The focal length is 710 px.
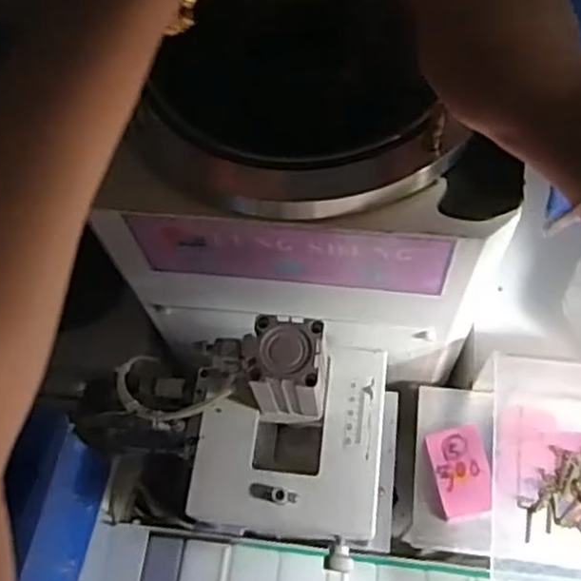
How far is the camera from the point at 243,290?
0.534 m

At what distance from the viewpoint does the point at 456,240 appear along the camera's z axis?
1.334 feet

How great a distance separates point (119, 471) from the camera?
0.612 m

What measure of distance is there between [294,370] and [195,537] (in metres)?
0.220

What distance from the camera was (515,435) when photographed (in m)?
0.574

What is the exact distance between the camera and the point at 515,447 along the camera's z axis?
0.572 meters

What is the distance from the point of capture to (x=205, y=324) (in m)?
0.561

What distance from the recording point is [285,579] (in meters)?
0.557

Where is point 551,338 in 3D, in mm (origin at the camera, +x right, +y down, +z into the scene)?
(235, 42, 634)

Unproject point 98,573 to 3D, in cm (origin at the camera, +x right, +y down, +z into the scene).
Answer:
(-15.5, 22.9, 58.2)

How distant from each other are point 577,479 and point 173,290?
1.038ft

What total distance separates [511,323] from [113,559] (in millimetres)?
402

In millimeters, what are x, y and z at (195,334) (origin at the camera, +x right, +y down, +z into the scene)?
(-76, 35, 572)

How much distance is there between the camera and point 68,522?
561 millimetres

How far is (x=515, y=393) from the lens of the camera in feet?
1.975
